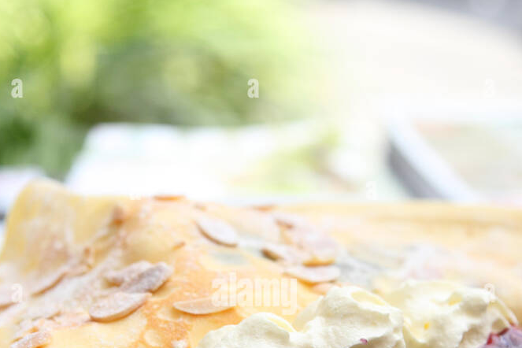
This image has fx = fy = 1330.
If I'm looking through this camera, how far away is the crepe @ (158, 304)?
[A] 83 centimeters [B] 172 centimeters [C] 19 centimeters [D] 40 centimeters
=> D
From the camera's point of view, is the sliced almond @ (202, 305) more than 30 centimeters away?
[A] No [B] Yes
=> B
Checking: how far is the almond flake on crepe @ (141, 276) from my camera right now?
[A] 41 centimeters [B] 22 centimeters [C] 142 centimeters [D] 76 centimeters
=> A
